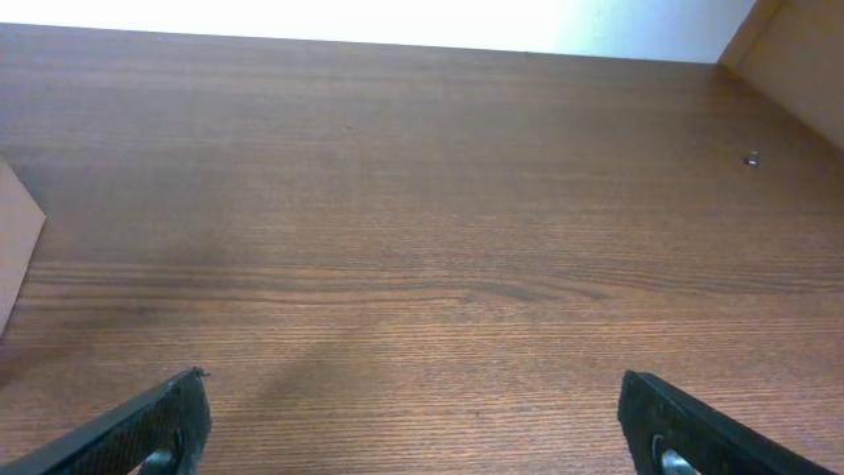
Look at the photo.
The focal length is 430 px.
### My fingers vs the cardboard at (21, 217): how far apart, left to right? (Unit: mm) Leave out the unit. Count left as positive.
+257

### How much more must the gripper move forward for its fingers to be level with the cardboard at (21, 217)? (Unit: mm) Leave out the unit.
180

